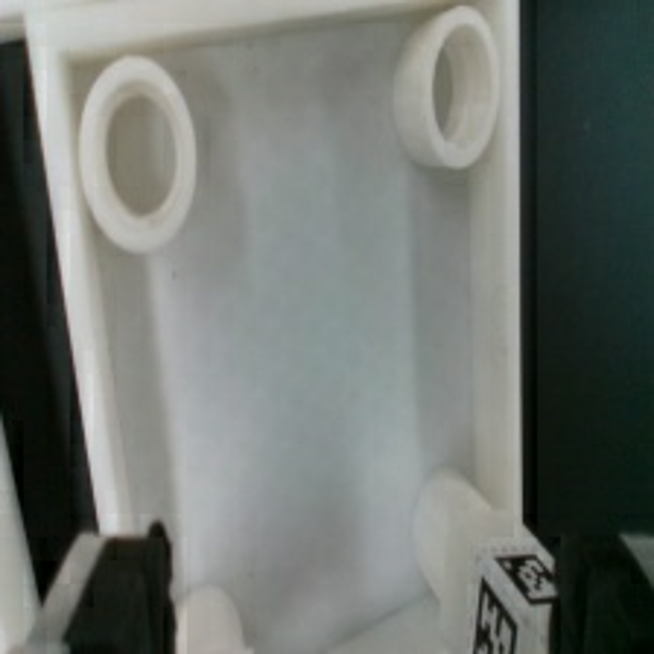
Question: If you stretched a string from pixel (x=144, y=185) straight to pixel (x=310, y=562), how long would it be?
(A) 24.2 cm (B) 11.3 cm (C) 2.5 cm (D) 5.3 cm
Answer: B

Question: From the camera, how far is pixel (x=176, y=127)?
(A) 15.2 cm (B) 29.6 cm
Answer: A

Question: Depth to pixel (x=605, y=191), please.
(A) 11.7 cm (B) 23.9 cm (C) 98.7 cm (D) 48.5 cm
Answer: B

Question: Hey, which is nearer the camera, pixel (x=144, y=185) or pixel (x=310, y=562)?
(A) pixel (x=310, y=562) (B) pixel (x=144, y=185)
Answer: B

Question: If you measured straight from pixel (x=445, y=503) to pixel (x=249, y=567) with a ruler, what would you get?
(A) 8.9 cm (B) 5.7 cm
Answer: A

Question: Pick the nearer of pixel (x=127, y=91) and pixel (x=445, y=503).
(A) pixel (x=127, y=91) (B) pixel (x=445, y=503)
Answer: A

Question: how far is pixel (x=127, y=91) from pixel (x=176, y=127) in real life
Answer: 1.6 cm.

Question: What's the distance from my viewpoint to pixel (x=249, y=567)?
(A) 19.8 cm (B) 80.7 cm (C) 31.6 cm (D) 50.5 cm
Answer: A

